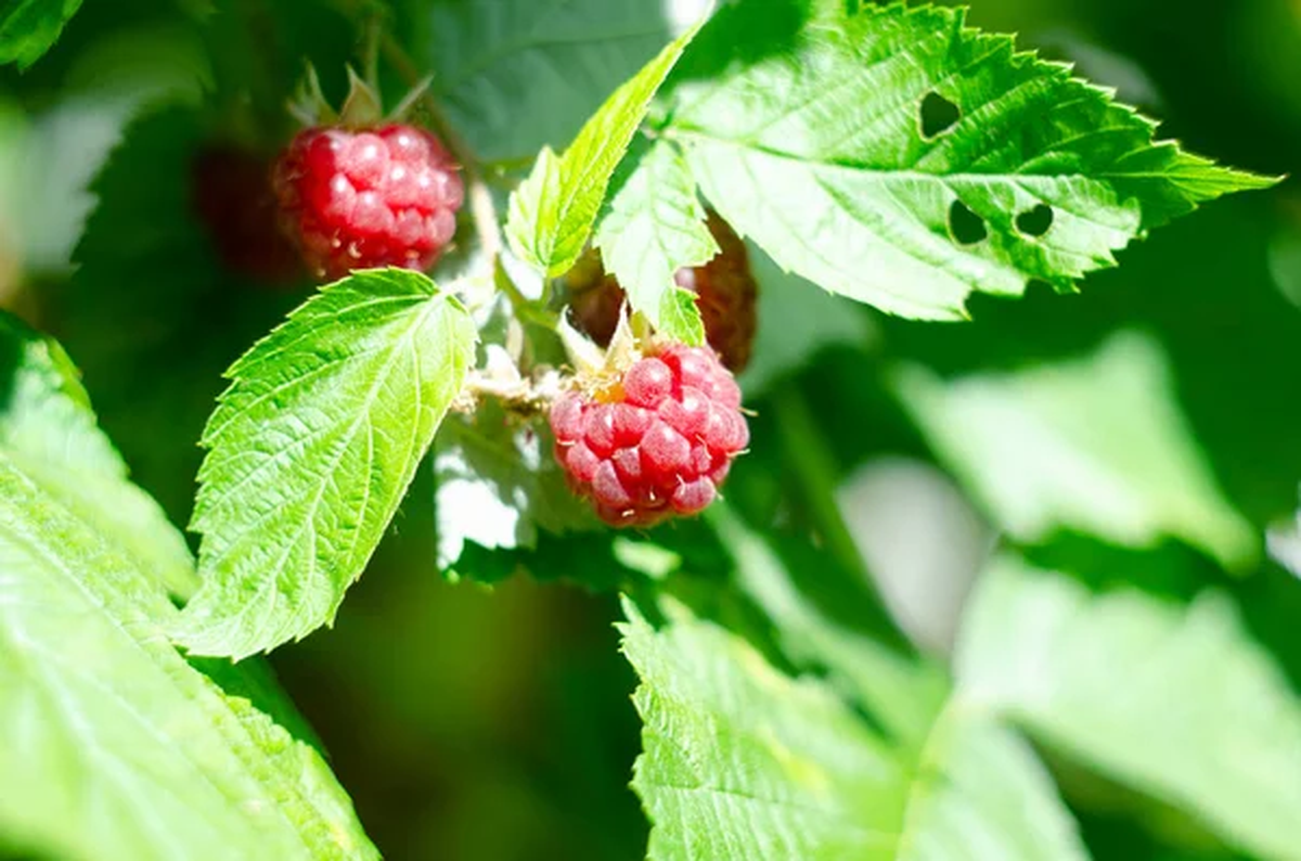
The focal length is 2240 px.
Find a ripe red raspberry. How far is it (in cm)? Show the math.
Pixel: (653, 437)
Endpoints: (571, 484), (738, 389)
Apparent span = sqrt((738 - 571)**2 + (484 - 389)**2) = 192 px
Real span ~ 1.8 cm
Depth = focal length * real span / apparent span = 2240 * 1.8 / 192 = 21.0 cm
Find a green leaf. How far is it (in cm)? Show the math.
Pixel: (319, 456)
Endpoints: (211, 651), (415, 274)
Apparent span = sqrt((415 - 211)**2 + (651 - 274)**2) = 429 px
Real span ~ 3.9 cm
Depth = focal length * real span / apparent span = 2240 * 3.9 / 429 = 20.4 cm
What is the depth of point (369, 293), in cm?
20.9
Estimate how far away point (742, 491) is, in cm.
27.9
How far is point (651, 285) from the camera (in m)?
0.21
